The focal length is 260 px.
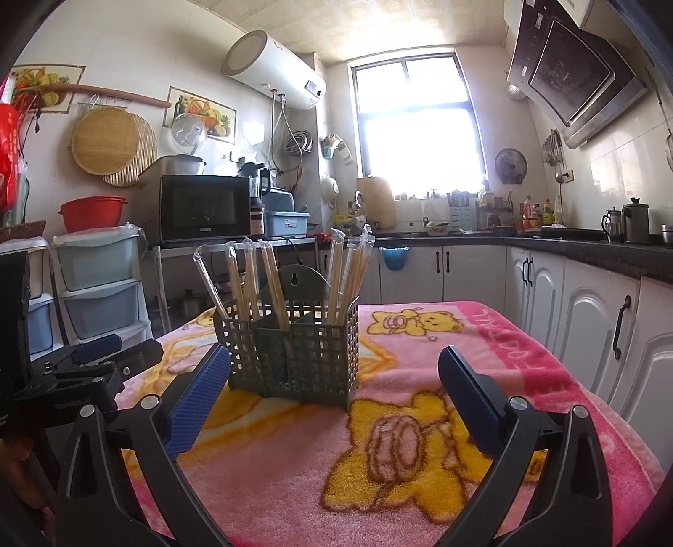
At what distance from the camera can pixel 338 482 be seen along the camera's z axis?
162 mm

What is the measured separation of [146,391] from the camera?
28.0cm

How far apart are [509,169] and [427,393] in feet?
6.820

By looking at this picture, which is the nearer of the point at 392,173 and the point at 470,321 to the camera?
the point at 470,321

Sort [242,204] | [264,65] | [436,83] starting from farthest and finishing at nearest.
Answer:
1. [436,83]
2. [264,65]
3. [242,204]

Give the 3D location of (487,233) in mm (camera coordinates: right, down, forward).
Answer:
(985, -278, 1437)

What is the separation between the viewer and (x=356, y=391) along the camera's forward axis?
0.306 meters

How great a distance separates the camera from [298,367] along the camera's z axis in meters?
0.280

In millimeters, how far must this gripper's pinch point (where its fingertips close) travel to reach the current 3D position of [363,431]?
159

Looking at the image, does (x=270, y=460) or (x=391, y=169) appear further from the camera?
(x=391, y=169)

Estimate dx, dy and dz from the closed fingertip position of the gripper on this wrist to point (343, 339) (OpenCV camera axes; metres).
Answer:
(0.008, 0.027, 0.128)

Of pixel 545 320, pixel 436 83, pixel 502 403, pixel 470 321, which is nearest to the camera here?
pixel 502 403

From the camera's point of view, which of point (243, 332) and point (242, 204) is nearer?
point (243, 332)

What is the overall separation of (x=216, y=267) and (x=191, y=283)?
213mm

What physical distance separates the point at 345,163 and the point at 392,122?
2.037ft

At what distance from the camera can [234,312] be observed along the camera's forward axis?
340mm

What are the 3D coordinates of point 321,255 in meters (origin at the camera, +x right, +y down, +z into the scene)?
(-0.090, -0.151, 1.784)

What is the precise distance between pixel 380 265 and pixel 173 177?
127.0 cm

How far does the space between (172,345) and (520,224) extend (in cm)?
205.6

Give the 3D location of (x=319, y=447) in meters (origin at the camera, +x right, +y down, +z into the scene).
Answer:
(-0.014, 0.164, 0.208)

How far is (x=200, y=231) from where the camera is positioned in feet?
2.911

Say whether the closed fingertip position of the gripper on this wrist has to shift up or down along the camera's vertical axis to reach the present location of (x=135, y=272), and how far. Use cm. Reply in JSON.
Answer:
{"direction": "up", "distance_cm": 5.3}

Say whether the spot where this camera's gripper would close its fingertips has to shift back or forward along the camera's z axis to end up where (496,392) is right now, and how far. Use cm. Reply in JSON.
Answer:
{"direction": "back", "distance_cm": 5.8}

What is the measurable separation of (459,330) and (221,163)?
159.5 cm

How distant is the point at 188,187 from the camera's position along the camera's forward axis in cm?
83.3

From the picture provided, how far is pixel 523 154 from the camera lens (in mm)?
1504

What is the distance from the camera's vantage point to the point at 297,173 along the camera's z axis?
6.474 ft
